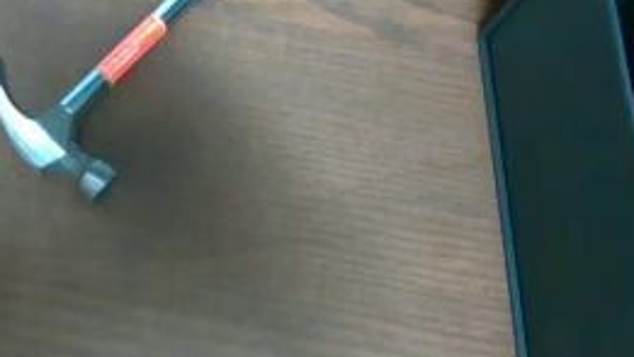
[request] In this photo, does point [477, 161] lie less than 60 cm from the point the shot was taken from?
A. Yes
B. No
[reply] A
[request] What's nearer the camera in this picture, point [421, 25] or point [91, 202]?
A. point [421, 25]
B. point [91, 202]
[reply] B
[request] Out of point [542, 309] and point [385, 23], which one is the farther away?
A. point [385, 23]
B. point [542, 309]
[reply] A
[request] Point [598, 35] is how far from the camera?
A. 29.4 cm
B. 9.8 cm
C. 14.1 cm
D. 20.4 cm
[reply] A
